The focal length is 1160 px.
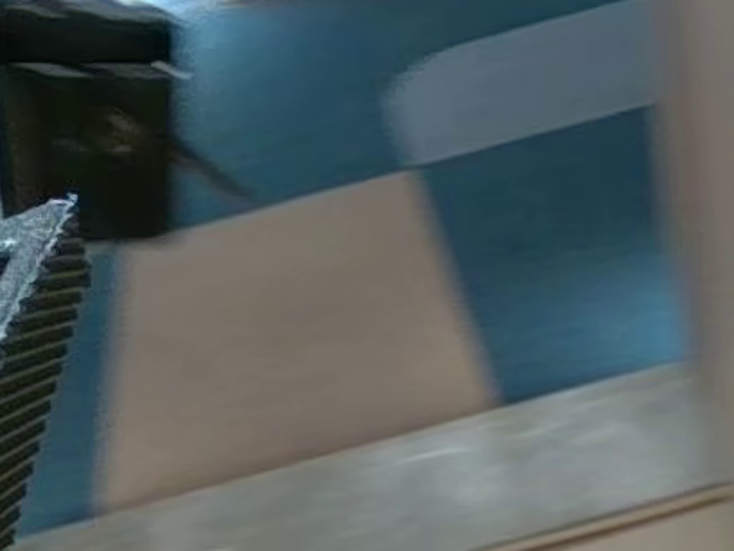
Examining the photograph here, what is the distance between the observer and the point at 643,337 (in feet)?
4.997

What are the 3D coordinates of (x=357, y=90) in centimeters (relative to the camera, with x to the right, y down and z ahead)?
(-2.5, -37.8, 240.2)

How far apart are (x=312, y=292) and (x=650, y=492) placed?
0.696 metres

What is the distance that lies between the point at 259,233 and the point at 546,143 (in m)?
0.516

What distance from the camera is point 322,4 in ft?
9.388

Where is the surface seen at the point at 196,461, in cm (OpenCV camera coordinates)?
(-22.8, 24.6, 154.0)

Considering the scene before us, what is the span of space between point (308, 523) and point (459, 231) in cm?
62.9

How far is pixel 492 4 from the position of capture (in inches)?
102.11

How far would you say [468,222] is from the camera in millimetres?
1867

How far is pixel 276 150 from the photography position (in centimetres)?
225.2

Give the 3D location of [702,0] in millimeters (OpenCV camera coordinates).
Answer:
(250, -206, 872)

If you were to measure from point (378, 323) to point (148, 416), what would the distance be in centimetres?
35.5

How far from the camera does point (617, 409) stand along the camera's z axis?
142.4 centimetres

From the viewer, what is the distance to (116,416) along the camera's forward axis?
1.668 meters

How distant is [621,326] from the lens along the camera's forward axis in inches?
60.95

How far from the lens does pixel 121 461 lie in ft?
5.174
